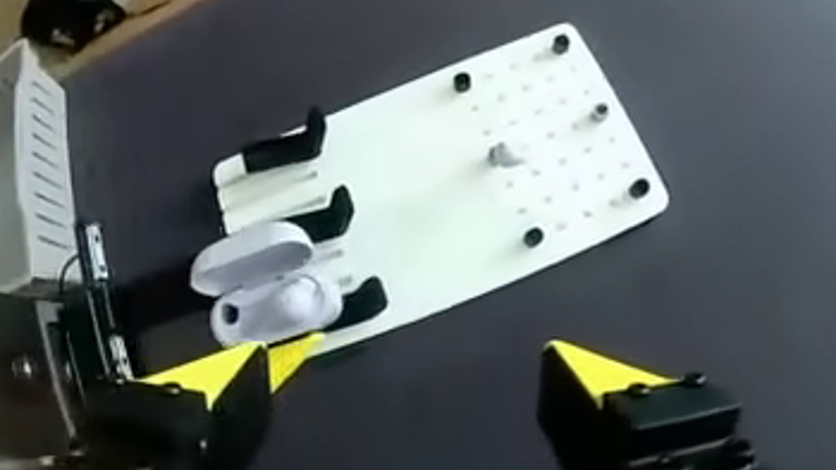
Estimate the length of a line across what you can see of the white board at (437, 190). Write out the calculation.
Physical span ≈ 16.0 cm
Edge pixels: (395, 88), (481, 295)
Apparent span = sqrt((481 - 395)^2 + (295 - 88)^2) = 224 px
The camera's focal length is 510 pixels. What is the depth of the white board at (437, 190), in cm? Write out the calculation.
Depth = focal length * physical span / apparent span = 510 * 16.0 / 224 = 36.4 cm
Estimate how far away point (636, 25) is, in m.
0.367
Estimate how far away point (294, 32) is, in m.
0.404
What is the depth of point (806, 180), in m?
0.309
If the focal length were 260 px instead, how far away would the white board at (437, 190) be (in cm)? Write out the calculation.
Depth = focal length * physical span / apparent span = 260 * 16.0 / 224 = 18.6 cm
